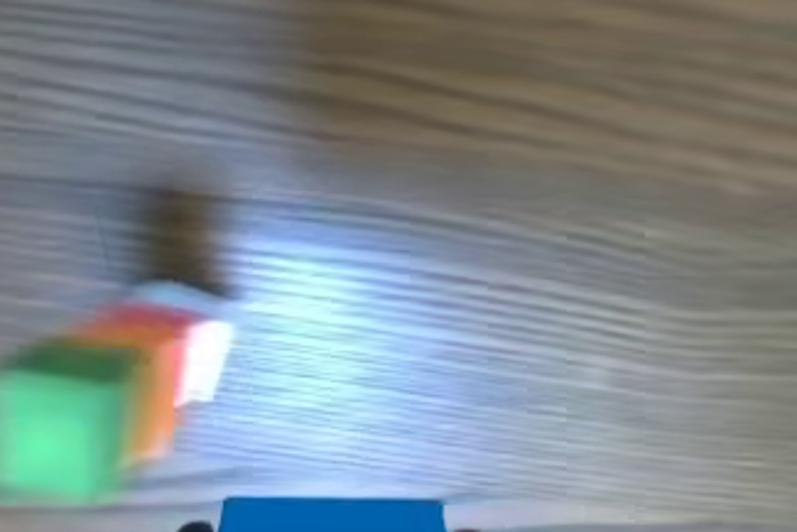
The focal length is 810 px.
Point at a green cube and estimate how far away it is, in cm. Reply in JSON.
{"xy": [55, 393], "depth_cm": 16.1}
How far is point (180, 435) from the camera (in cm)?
26.8
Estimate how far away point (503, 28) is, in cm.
23.1
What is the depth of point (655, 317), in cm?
25.1
